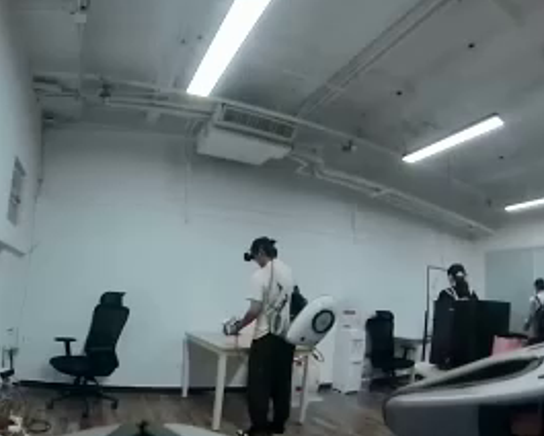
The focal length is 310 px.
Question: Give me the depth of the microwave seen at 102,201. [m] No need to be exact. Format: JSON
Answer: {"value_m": null}

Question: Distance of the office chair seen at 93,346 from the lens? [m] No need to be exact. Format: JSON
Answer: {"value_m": 2.5}

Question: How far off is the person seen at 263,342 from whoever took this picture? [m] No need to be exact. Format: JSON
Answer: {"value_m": 2.5}

